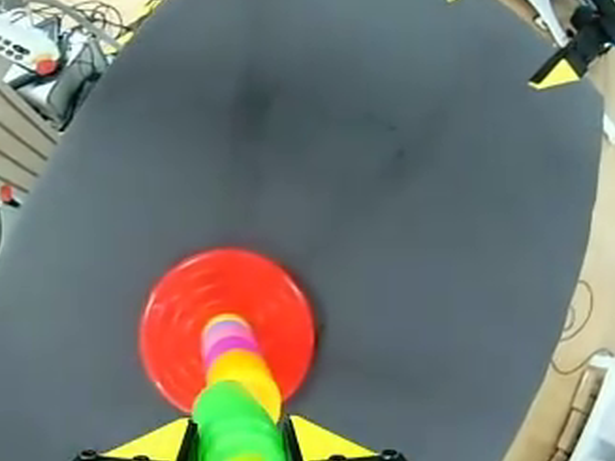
What's the z-distance of the surface at (113, 232) from the camera?
A: 576 millimetres B: 377 millimetres C: 880 millimetres D: 247 millimetres
=> B
I want to know how far the surface at (508, 384) is from the camera.
A: 225 millimetres B: 119 millimetres C: 428 millimetres D: 63 millimetres
=> C
Tell me: the green cylinder at (239, 443) or the surface at (318, 349), which is nearer the camera?
A: the surface at (318, 349) B: the green cylinder at (239, 443)
=> B
For this image, is the surface at (563, 204) less than 1000 millimetres away from the camera?
A: Yes B: No
=> A
Checking: how far is the surface at (576, 187) from my camera right now?
A: 485 millimetres B: 127 millimetres C: 248 millimetres
=> A
How far does the camera sit from the surface at (441, 226)?
A: 260 millimetres B: 437 millimetres
=> B
